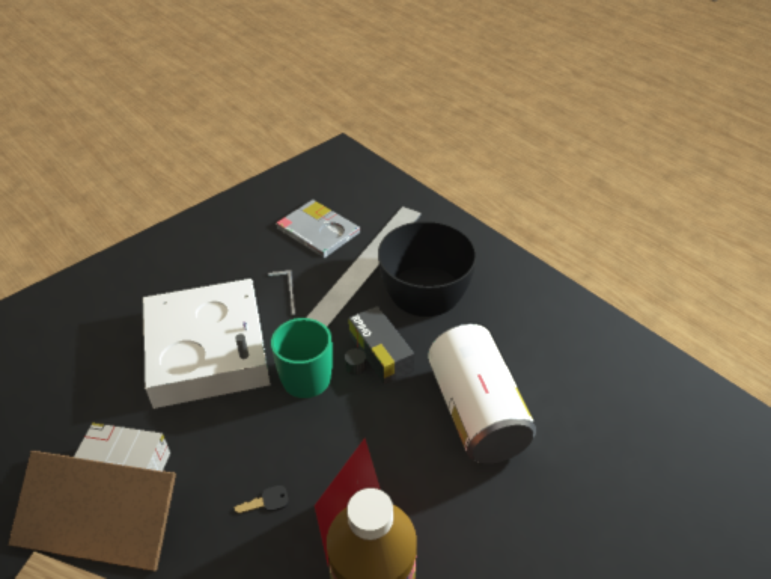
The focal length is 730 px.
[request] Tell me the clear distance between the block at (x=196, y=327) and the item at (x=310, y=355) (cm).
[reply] 1
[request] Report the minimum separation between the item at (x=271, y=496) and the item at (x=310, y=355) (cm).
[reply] 10
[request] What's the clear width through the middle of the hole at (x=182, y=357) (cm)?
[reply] 5
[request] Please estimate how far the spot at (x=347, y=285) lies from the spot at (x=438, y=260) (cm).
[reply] 11
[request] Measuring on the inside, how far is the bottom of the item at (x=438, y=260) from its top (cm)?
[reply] 6
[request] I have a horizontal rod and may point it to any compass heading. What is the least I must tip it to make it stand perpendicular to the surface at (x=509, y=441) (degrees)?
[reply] 0
